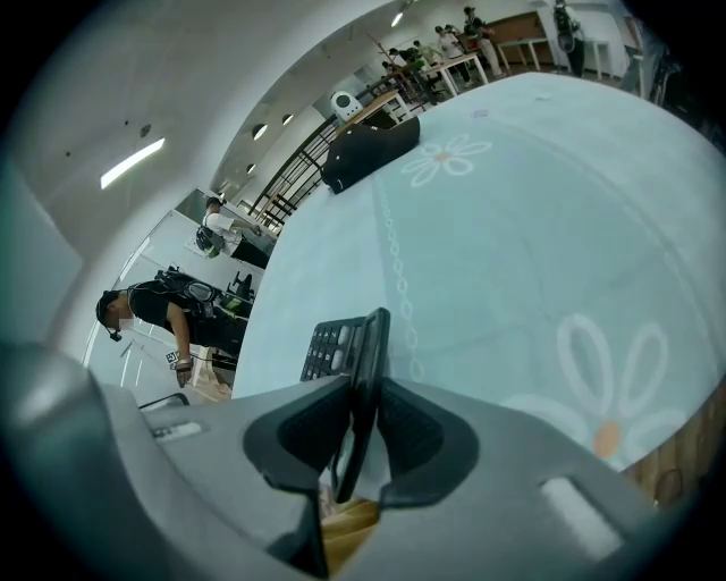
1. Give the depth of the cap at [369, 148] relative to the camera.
roughly 304mm
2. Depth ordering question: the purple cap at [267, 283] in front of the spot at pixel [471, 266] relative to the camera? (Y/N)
I can't answer that: there isn't a purple cap in the photo.
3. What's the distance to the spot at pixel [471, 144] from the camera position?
roughly 192mm
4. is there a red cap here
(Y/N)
N
